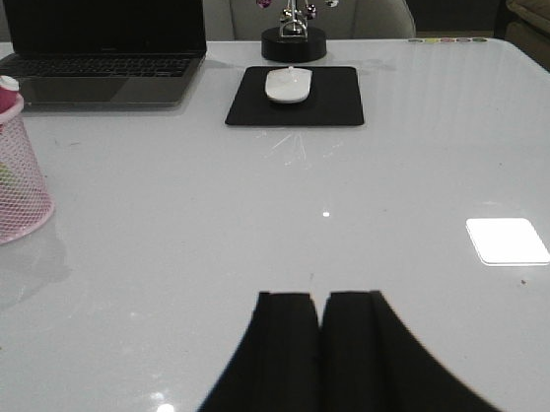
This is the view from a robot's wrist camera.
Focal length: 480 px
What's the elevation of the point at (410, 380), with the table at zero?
17.3 cm

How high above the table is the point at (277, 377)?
17.0 cm

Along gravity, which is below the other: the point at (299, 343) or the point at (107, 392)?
the point at (107, 392)

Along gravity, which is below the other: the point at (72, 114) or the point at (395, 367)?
the point at (72, 114)

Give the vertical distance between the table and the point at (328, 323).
16.3 cm

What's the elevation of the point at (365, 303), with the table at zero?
16.2 cm

